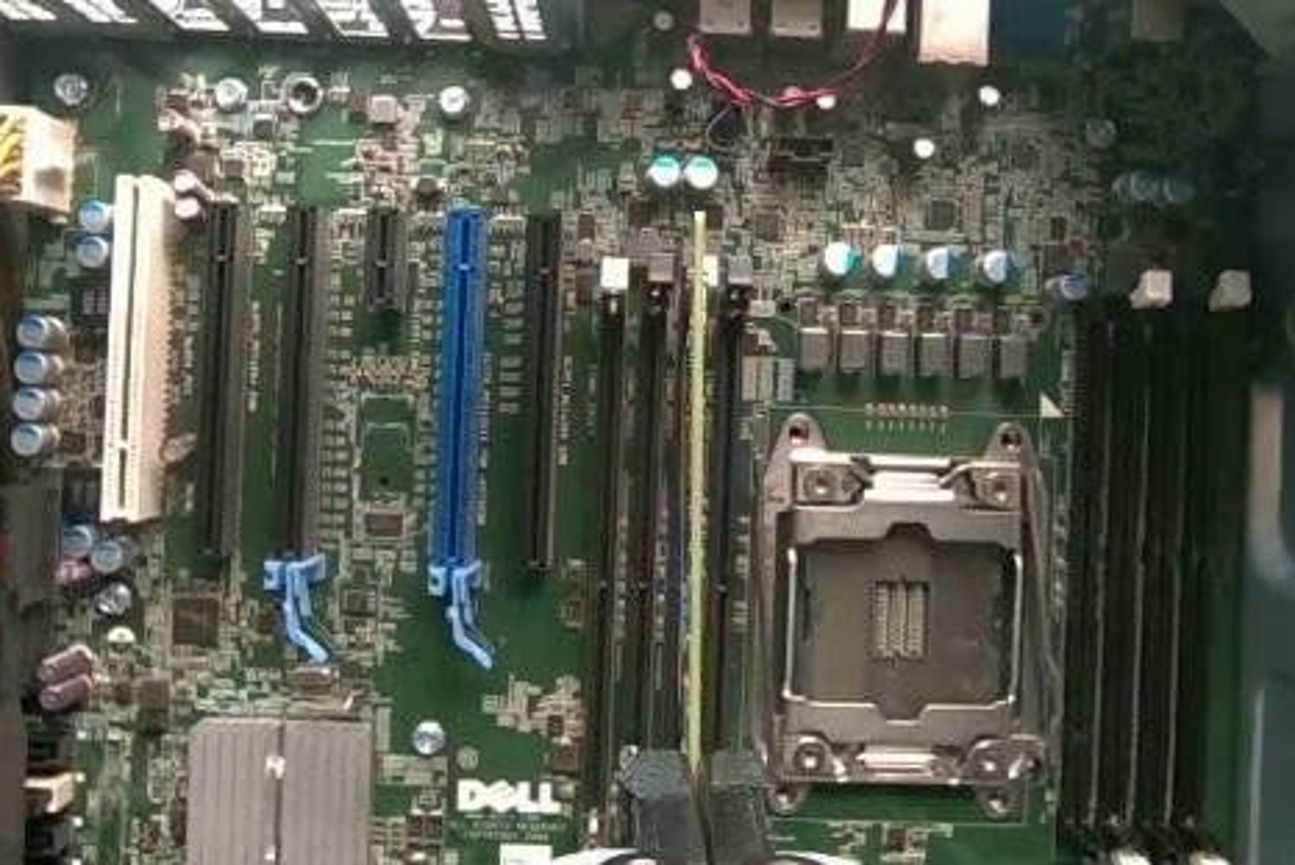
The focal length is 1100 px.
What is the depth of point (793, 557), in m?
0.280
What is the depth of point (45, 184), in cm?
27.1
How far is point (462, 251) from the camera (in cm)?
28.0
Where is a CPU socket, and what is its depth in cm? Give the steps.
Location: (898, 635)
Edge pixels: (900, 786), (909, 458)
Size in the image = sqrt((909 - 900)^2 + (786 - 458)^2) = 328 px
Physical size: about 8.4 cm
Depth = focal length * physical size / size in the image = 1100 * 8.4 / 328 = 28.2 cm
